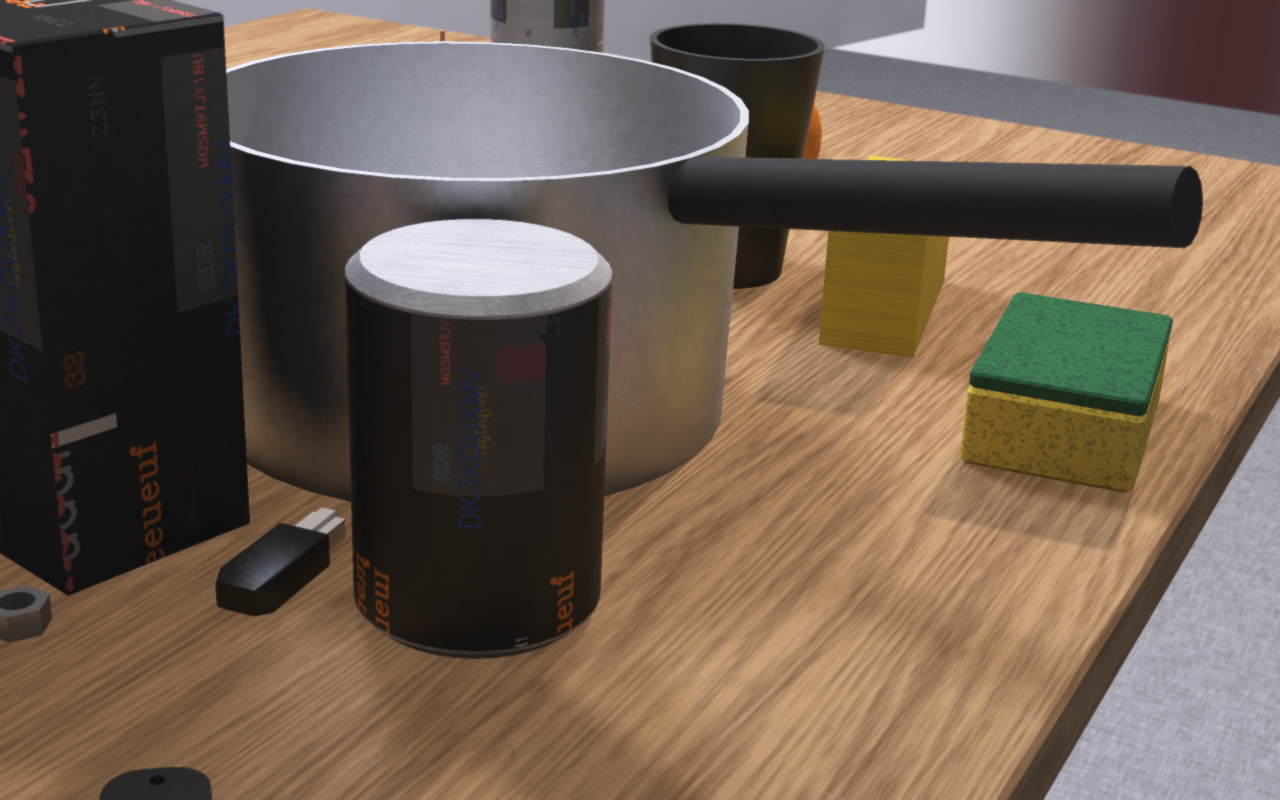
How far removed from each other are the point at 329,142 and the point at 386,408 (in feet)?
0.863

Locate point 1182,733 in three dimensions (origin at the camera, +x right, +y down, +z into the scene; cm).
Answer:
(61.8, 38.0, 201.3)

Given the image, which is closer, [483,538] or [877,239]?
[483,538]

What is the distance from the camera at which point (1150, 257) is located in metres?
0.868

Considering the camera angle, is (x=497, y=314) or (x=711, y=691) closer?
(x=497, y=314)

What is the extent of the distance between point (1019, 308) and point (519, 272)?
0.903ft

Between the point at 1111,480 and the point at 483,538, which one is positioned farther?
the point at 1111,480

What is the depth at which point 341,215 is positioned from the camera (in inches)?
21.60

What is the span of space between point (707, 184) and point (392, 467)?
14.7 centimetres

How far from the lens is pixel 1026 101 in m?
4.837

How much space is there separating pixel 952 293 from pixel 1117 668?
11.05 inches

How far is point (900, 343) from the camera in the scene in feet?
2.399

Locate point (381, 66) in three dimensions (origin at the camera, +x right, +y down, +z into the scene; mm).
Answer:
(-104, -134, 712)

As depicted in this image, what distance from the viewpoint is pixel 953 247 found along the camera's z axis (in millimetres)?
870

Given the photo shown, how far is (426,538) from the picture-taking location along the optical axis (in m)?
0.486

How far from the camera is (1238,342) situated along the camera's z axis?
30.10 inches

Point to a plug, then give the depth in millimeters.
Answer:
(279, 564), 525 millimeters

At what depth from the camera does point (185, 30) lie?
50.0 cm

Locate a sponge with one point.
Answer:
(1067, 391)
